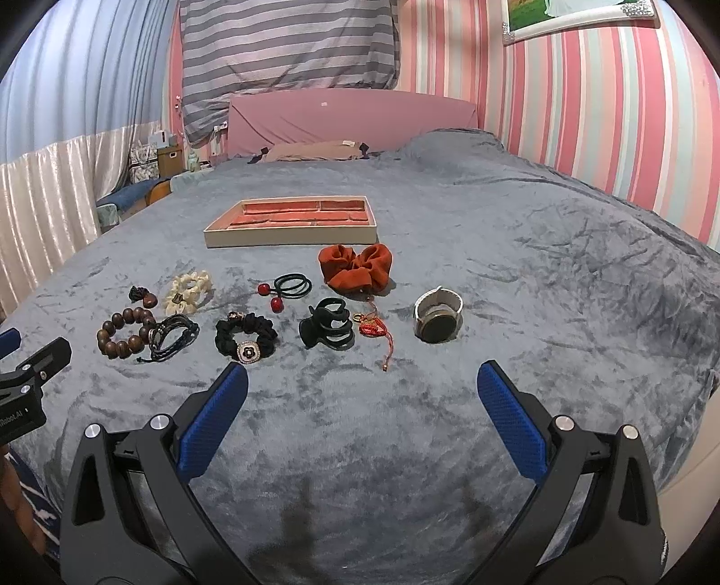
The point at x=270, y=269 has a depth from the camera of 16 inches.
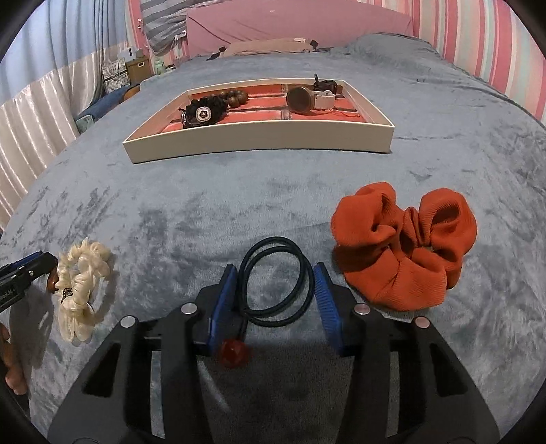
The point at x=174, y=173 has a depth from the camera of 8 inches.
